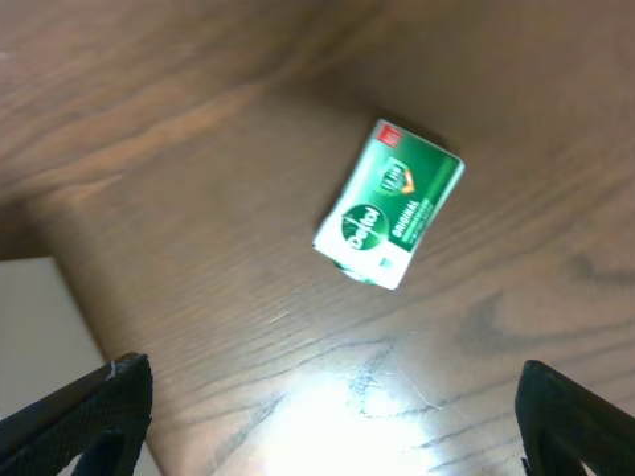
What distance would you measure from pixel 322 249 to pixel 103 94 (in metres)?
0.185

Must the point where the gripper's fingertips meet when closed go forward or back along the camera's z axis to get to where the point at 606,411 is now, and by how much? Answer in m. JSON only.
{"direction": "back", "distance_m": 0.027}

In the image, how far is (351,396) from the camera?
28.0cm

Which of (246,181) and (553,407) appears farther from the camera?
(246,181)

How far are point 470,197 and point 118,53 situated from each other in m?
0.253

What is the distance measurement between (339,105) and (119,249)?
0.579 ft

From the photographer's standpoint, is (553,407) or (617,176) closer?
(553,407)

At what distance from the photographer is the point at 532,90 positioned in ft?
0.868

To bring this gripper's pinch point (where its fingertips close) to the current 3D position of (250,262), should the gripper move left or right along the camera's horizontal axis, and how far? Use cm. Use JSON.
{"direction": "left", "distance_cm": 4.6}

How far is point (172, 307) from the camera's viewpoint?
0.292 m

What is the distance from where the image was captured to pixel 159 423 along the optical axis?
0.294 meters

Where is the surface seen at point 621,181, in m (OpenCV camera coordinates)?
(0.190, -0.035, 0.260)

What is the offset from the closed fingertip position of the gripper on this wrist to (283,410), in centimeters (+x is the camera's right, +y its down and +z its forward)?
(-2.5, 8.0, 19.0)

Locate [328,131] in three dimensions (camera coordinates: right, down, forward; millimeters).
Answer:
(8, -69, 279)

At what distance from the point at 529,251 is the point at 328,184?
13.5cm

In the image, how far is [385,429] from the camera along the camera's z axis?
27.9 centimetres

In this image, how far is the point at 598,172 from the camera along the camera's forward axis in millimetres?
262

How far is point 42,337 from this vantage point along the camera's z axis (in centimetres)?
25.4

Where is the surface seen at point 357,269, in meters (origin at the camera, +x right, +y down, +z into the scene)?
(0.024, 0.018, 0.251)

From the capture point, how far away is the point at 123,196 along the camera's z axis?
29.4cm

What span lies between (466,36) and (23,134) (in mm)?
305

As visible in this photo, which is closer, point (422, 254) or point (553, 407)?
point (553, 407)

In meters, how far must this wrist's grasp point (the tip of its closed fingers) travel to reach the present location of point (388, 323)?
0.188

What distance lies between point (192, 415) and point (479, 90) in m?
0.285

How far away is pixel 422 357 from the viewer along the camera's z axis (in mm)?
275
